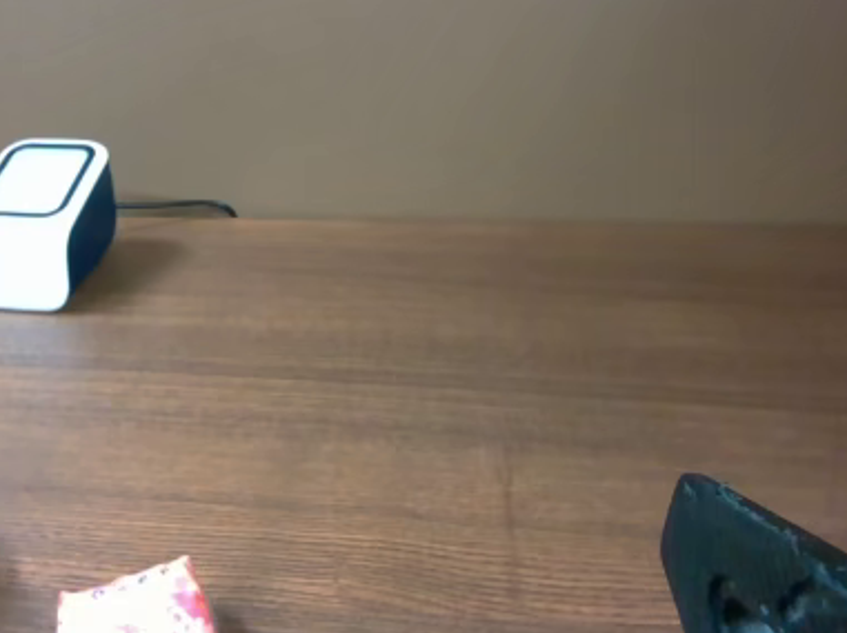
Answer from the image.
If the small red packet seen at <150, 609> gets towed away from the middle of the image, which side goes last, left or right? -> right
Would nudging the camera rightward bring the small red packet seen at <150, 609> closer to the middle of the view? -> no
